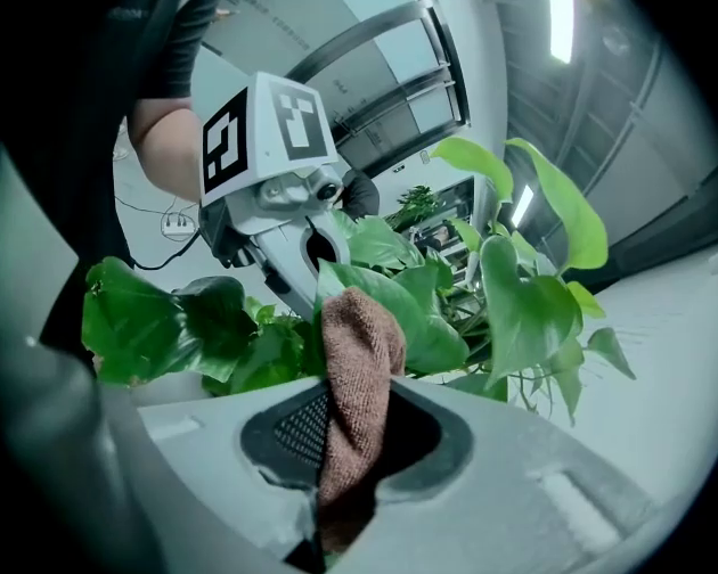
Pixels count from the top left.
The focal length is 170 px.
1. How far into the scene is the spot at [235, 175], counting from the camera?
Approximately 6.8 cm.
2. Let me know whether the spot at [324, 173] is farther from the camera than 5 cm. Write 1 for yes and 0 for no.
1
3. Tell me if the spot at [390, 163] is farther away than the spot at [239, 314]. Write 1 for yes and 0 for no.
1
